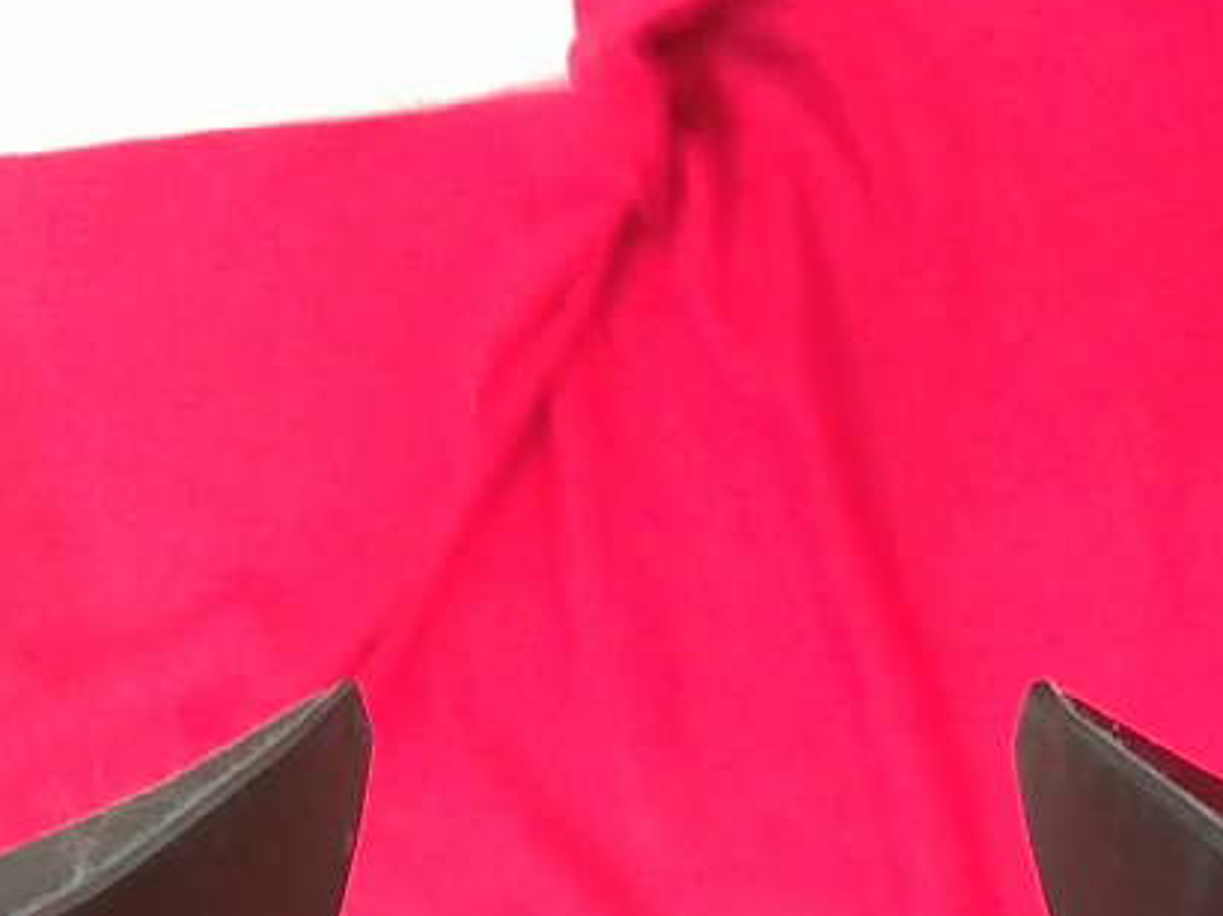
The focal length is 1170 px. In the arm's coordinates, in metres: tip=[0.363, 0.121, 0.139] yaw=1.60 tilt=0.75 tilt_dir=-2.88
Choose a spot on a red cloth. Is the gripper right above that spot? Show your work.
Red cloth: at (1010, 281)
Going straight down, the gripper lands at: (802, 573)
Error right in the picture ≈ 0.045 m
Error up in the picture ≈ 0.066 m
Picture right, in the arm's axes = (cos(yaw), sin(yaw)) = (cos(1.60), sin(1.60)) = (-0.029, 1.000)
Picture up, in the arm's axes = (-sin(yaw), cos(yaw)) = (-1.000, -0.029)
Move = error right × picture right + error up × picture up = 0.045 × (-0.029, 1.000) + 0.066 × (-1.000, -0.029) = (-0.067, 0.043) m
Goal = tip + move = (0.363, 0.121) + (-0.067, 0.043) = (0.296, 0.164) m
Distance to move = √((-0.067)² + 0.043²) = 0.080 m
Lined up (within 0.02 m)? 0.080 ≥ 0.02, so no
